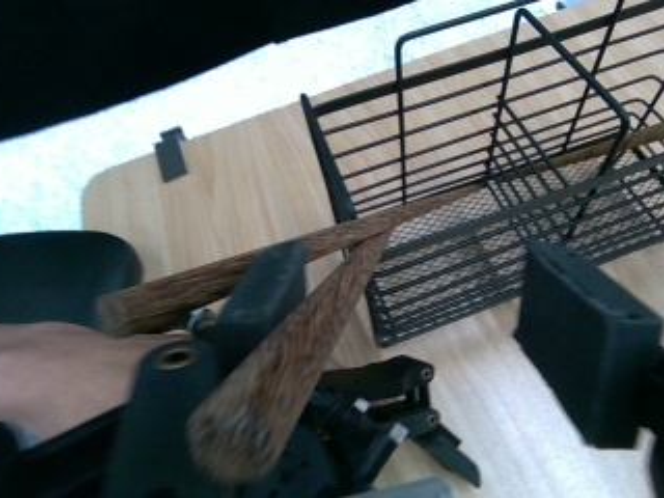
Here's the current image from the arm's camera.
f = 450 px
Pixel (312, 81) is at a depth of 54 in.
The distance between the camera and pixel (154, 264) comes out to 13 in.
Seen from the camera, pixel (129, 233) lies at a depth of 14 in.
Between pixel (631, 191) and pixel (312, 81), the distance is 47 in.
The picture puts pixel (214, 150) at a depth of 15 in.
As far as I can tell, pixel (596, 171) is 12 in from the camera.
